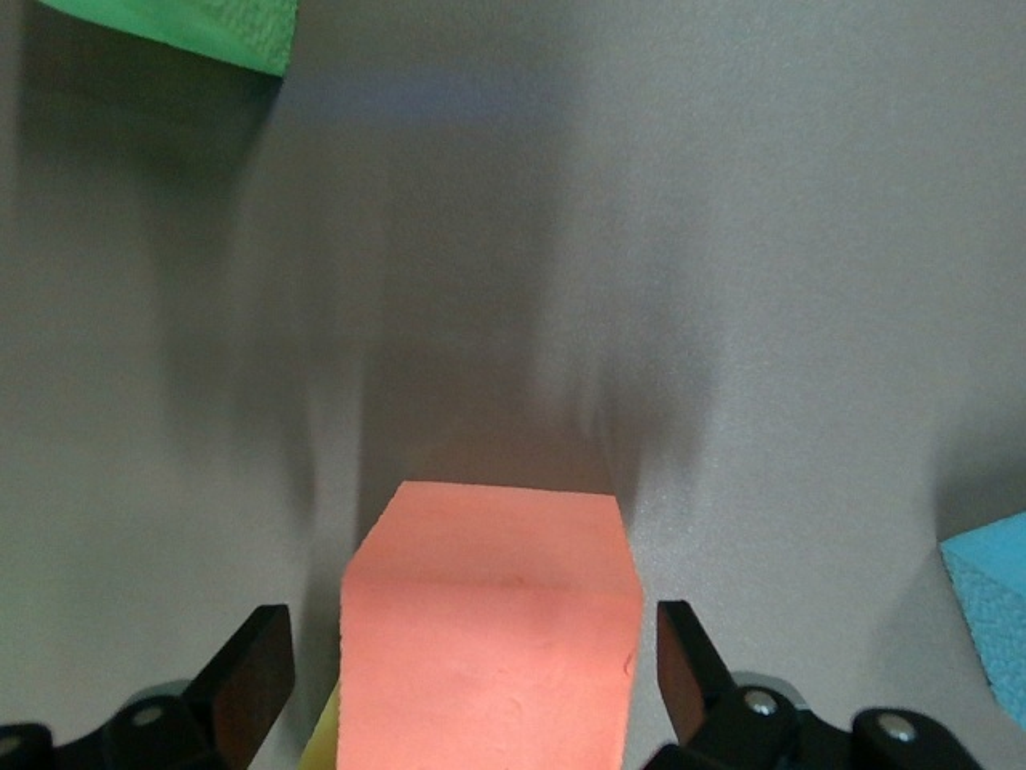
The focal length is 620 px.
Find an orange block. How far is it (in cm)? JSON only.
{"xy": [492, 597], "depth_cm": 12.3}
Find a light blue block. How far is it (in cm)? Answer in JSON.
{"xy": [985, 560], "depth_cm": 16.4}
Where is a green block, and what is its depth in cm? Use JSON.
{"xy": [247, 32], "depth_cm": 13.6}
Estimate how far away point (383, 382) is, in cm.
17.5
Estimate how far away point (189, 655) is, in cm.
19.2
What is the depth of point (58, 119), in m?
0.165
